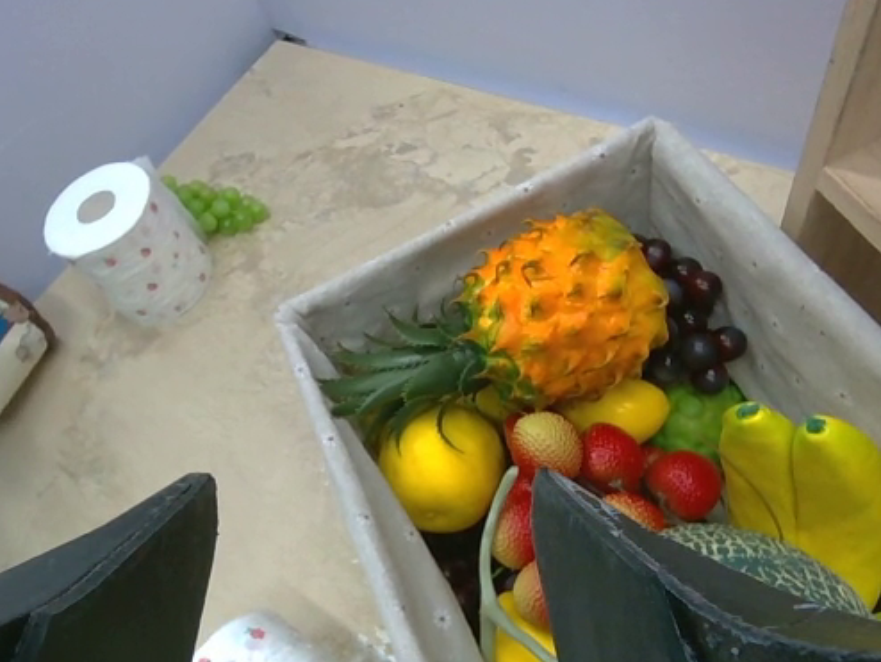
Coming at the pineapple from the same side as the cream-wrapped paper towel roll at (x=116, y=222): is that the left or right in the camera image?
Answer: Left.
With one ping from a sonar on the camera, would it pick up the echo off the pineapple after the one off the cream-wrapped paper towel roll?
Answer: No.
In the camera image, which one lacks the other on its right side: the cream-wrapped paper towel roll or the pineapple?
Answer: The pineapple.
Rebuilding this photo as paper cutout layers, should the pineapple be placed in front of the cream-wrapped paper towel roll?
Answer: Yes.
